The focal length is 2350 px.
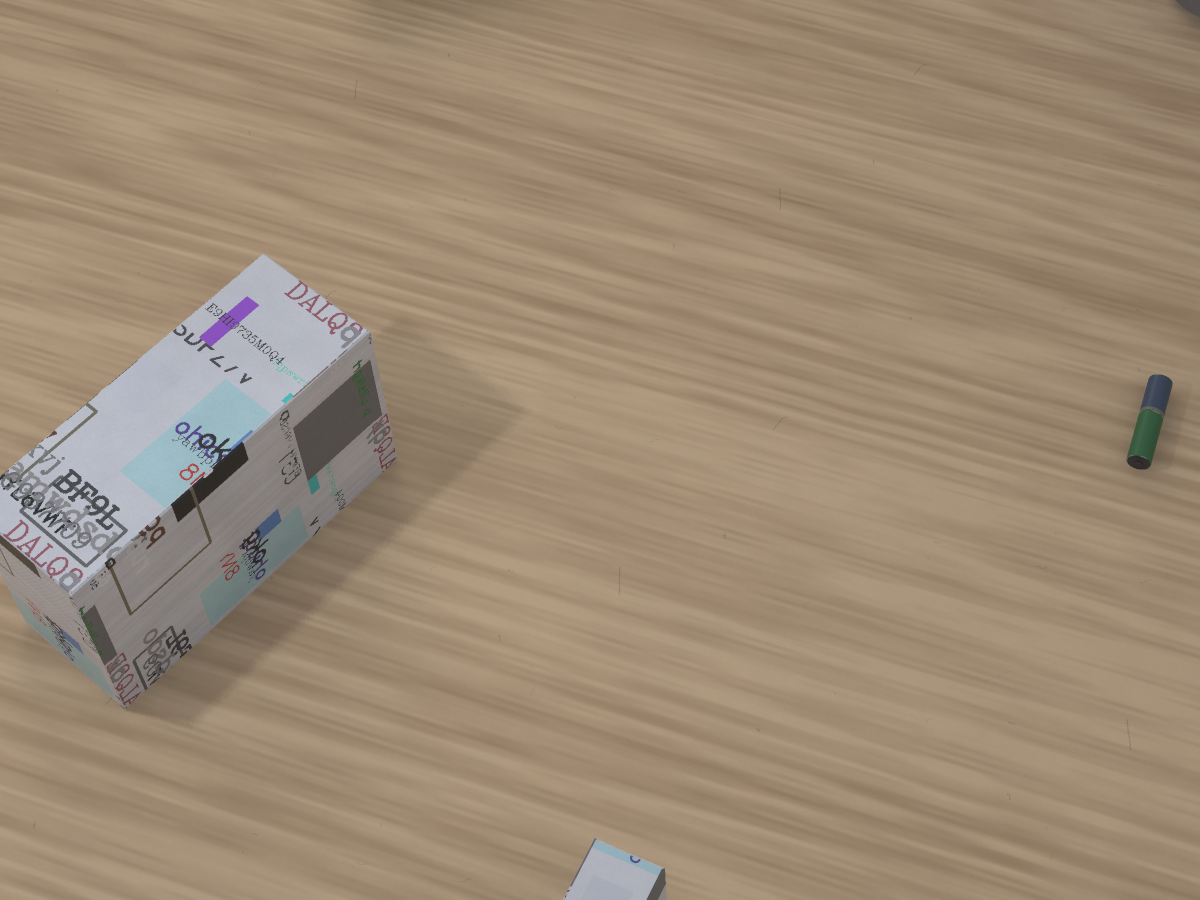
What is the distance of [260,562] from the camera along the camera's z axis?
0.97 metres

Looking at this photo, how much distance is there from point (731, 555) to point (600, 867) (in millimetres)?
192

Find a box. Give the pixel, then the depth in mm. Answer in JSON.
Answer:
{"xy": [193, 478], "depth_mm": 902}

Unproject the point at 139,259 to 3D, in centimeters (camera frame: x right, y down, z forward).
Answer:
(-21.2, -8.8, 108.2)

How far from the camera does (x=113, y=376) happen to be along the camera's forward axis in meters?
1.05

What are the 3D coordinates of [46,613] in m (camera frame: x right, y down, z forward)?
(-0.220, 0.065, 0.933)

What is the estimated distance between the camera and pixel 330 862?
915 mm

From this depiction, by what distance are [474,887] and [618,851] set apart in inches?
3.77

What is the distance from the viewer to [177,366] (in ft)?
3.05

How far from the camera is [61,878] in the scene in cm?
91.6

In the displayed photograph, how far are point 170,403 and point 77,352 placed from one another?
0.495 ft

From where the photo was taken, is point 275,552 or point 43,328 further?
point 43,328

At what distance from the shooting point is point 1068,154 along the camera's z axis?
109.2 cm

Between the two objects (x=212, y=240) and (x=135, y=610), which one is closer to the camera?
(x=135, y=610)

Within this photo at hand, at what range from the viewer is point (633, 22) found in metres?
1.15

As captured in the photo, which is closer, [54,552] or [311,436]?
[54,552]

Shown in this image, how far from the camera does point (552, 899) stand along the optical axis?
0.90 metres

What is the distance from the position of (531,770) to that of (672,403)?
184mm
